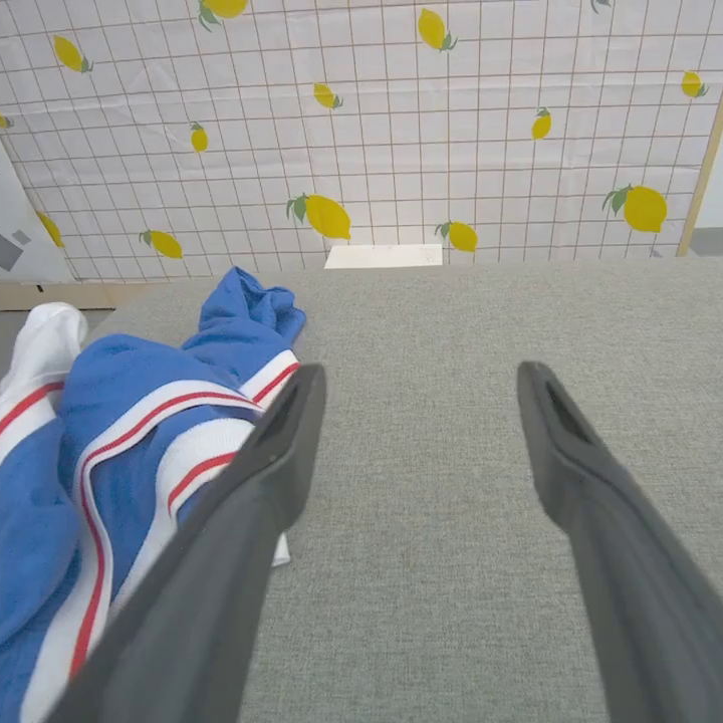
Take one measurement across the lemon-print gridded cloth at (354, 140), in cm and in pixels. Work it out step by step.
Actual size ≈ 115.1 cm
Edge pixels: (5, 140), (708, 140)
Size in pixels = 708 − 5 = 703 px
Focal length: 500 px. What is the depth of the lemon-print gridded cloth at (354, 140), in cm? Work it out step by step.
Distance = focal length × actual size ÷ size in pixels = 500 × 115.1 ÷ 703 = 81.9 cm
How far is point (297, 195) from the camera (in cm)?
85.3
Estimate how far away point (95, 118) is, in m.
0.790
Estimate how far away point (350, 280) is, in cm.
41.6
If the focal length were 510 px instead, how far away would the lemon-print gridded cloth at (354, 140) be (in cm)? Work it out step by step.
Distance = focal length × actual size ÷ size in pixels = 510 × 115.1 ÷ 703 = 83.5 cm
